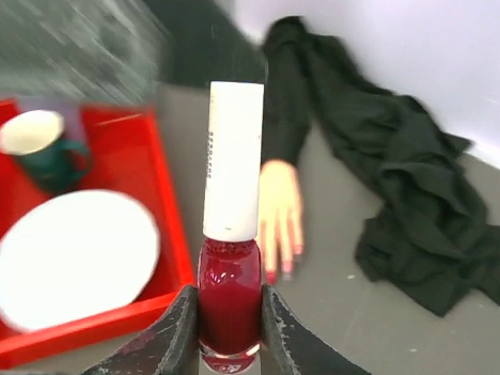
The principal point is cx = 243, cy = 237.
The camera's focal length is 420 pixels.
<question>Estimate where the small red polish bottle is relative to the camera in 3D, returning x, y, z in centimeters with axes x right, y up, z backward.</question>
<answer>(-0.4, -1.4, -11.7)</answer>
